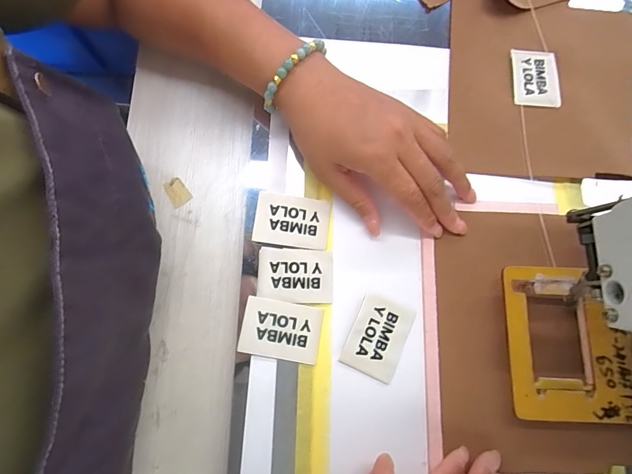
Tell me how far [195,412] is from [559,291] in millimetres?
289

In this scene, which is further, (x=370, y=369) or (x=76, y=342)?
(x=370, y=369)

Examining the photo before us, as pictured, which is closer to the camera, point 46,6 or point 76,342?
point 76,342

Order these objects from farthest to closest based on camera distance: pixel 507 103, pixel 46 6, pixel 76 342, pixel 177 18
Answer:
1. pixel 507 103
2. pixel 177 18
3. pixel 46 6
4. pixel 76 342

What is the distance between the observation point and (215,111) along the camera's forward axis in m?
0.332

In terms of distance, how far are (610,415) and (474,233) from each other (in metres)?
0.152

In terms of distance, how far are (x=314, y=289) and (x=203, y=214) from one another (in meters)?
0.117

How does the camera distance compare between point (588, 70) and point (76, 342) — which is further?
point (588, 70)

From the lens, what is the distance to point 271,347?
0.262m

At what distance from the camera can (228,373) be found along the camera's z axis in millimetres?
278

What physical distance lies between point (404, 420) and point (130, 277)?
0.210 metres

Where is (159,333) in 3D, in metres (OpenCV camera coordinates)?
(-0.124, 0.077, 0.283)

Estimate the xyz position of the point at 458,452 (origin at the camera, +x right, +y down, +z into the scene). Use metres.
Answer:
(0.099, 0.151, 0.249)

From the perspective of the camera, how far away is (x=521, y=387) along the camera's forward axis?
9.74 inches

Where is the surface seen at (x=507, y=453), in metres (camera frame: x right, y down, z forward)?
(0.137, 0.155, 0.255)

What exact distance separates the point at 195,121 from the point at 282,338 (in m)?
0.212

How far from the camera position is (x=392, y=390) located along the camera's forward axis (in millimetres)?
261

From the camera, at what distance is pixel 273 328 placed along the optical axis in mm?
264

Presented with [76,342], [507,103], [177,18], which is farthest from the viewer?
[507,103]

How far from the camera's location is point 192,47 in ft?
0.968

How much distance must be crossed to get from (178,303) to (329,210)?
143 millimetres

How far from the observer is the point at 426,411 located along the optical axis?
260 mm

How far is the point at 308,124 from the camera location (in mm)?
262
